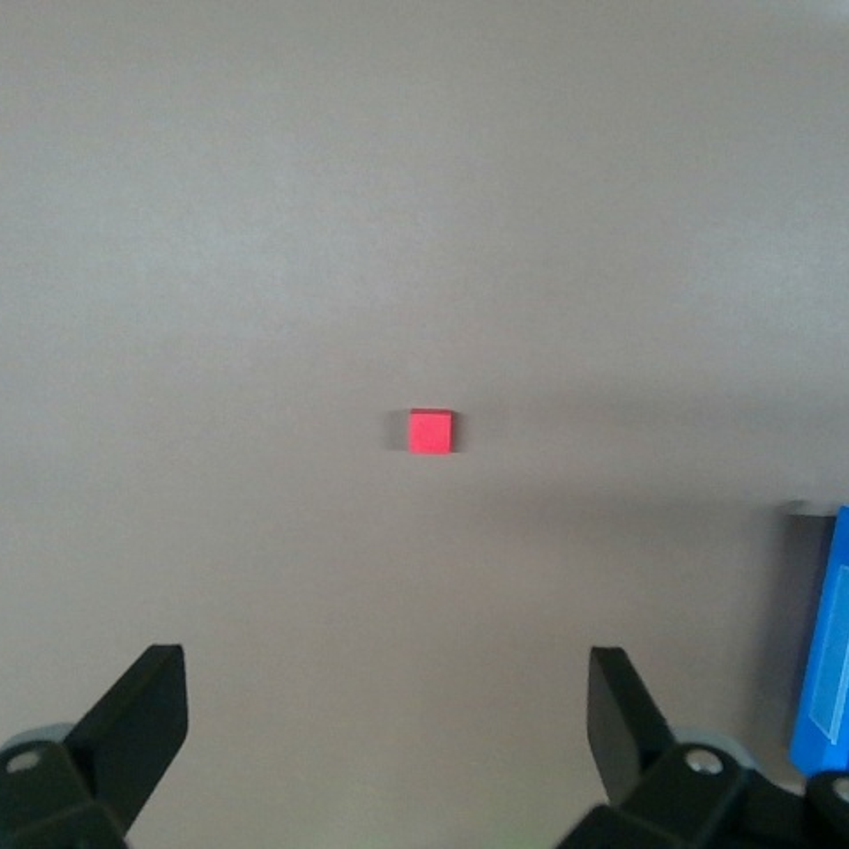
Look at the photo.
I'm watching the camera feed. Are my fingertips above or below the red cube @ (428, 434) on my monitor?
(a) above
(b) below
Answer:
(b)
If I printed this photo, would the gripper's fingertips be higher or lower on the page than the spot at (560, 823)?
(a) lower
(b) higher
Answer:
(b)
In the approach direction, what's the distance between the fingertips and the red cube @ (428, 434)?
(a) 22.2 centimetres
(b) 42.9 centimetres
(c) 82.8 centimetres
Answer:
(b)
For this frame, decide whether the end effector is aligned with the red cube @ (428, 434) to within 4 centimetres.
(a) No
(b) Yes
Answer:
(b)
